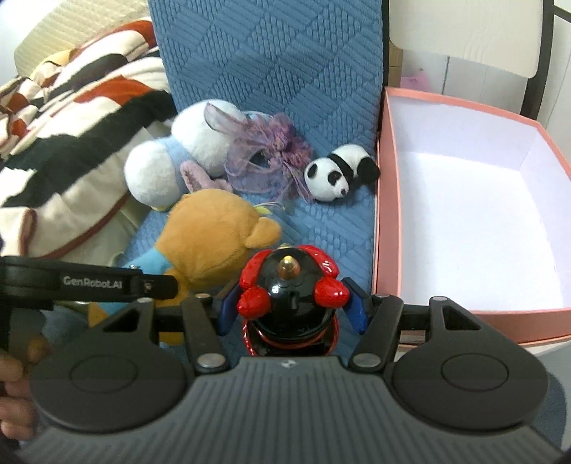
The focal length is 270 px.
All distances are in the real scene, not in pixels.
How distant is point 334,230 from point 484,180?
272 mm

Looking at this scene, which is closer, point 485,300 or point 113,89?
point 485,300

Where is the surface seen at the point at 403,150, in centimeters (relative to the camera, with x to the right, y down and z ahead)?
(18.5, -13.8, 40.7)

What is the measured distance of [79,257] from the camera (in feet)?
0.919

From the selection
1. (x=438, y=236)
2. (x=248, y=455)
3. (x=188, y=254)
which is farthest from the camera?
(x=438, y=236)

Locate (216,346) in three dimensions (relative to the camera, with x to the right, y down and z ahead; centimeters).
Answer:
(-2.1, 3.1, 6.6)

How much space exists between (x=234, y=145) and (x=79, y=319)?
12.94 inches

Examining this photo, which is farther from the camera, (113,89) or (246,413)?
(113,89)

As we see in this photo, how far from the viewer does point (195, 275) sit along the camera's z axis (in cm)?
22.2

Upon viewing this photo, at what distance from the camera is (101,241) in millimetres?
324

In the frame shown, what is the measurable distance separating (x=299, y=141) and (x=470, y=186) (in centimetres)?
27.3

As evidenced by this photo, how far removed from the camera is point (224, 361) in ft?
0.196

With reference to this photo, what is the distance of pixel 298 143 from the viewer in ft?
1.181

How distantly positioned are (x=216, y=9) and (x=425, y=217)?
0.379 metres

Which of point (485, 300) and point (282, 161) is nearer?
point (485, 300)

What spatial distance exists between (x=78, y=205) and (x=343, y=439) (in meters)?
0.403

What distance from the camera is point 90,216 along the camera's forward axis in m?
0.303

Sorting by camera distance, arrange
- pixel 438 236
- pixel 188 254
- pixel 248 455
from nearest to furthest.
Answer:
pixel 248 455 → pixel 188 254 → pixel 438 236

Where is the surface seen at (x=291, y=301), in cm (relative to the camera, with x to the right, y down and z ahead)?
(-0.1, 3.0, 11.3)

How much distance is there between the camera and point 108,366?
0.049 metres

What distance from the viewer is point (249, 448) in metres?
0.035

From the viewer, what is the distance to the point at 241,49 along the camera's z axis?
27.0 centimetres

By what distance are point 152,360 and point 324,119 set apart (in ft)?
1.100
